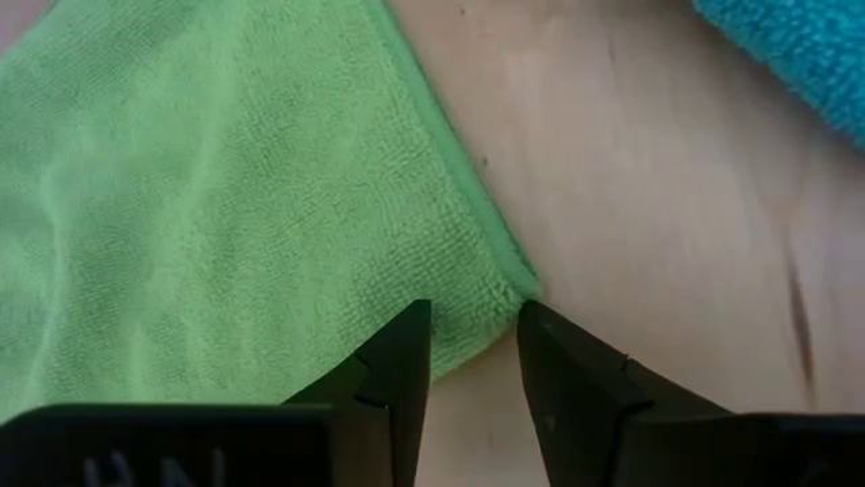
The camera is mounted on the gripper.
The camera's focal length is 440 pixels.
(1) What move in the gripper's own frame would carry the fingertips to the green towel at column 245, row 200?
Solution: 7.3 centimetres to the left; 2.1 centimetres up; 4.4 centimetres forward
